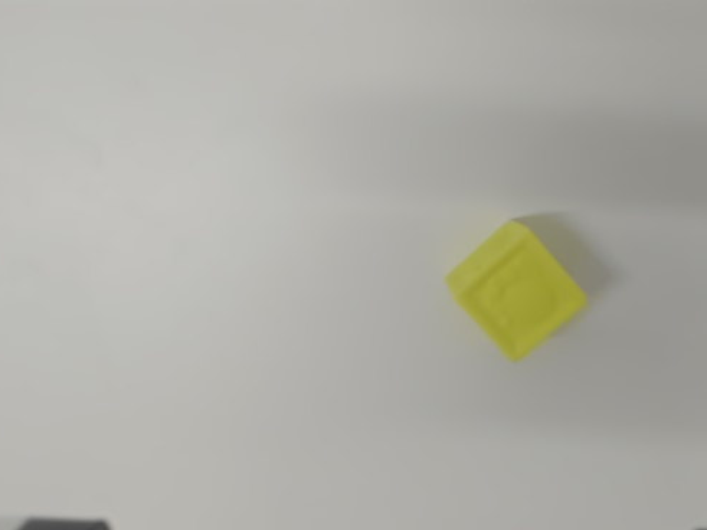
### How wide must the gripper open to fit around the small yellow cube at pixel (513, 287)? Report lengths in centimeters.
5.4 cm

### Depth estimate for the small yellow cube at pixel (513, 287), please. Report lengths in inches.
15.7 in

